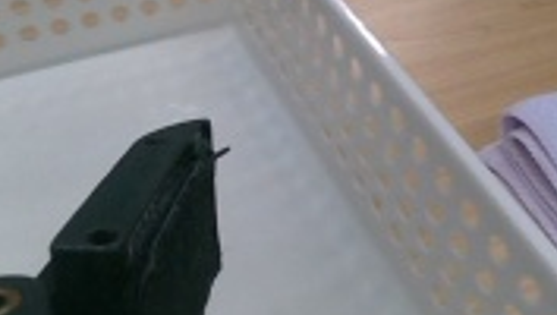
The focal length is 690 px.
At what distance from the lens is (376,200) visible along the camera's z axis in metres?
0.268

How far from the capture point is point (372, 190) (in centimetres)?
27.0

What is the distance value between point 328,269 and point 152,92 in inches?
5.21

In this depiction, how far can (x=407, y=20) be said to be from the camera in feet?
1.280

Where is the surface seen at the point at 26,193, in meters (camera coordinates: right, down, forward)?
(-0.107, 0.015, 0.303)

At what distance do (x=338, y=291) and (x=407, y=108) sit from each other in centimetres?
8.2

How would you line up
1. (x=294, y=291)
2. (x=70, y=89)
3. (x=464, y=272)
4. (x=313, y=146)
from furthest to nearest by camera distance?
(x=70, y=89)
(x=313, y=146)
(x=294, y=291)
(x=464, y=272)

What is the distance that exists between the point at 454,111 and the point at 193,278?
0.890 feet

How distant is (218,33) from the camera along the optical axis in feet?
1.233

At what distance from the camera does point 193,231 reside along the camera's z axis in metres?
0.089

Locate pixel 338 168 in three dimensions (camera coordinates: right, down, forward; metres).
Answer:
(0.027, 0.005, 0.296)

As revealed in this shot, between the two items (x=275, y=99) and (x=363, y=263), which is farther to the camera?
(x=275, y=99)

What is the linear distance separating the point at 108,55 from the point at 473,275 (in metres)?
0.230

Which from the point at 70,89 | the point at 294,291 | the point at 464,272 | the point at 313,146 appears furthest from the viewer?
the point at 70,89

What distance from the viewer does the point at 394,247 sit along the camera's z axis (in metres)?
0.265

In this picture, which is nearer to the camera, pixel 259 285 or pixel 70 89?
pixel 259 285

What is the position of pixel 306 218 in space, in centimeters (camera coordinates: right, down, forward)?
(1.3, 2.6, 29.1)

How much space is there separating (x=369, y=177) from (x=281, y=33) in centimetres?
8.7

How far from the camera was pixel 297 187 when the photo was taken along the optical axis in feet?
0.991

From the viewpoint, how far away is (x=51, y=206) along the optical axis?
29.8 cm

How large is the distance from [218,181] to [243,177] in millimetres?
11

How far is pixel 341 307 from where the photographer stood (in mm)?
263
